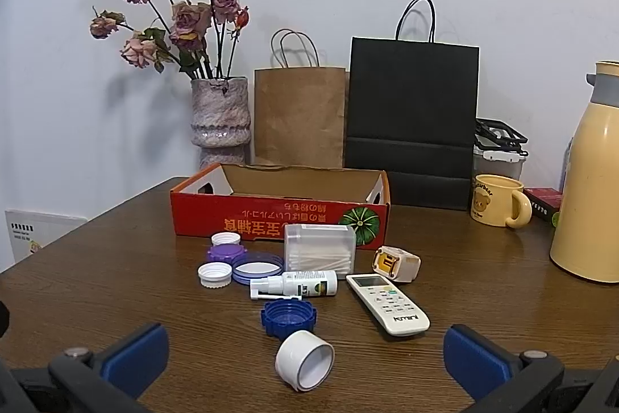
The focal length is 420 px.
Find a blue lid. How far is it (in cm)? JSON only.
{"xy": [282, 315], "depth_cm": 42.6}
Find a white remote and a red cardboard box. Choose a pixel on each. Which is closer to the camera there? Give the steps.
White remote: pixel (396, 313), depth ≈ 40.7 cm
Red cardboard box: pixel (248, 199), depth ≈ 61.0 cm
Comparison: 40.7 < 61.0
Closer: white remote
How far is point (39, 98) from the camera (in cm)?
106.8
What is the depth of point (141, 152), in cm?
106.0
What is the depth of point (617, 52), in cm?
72.7
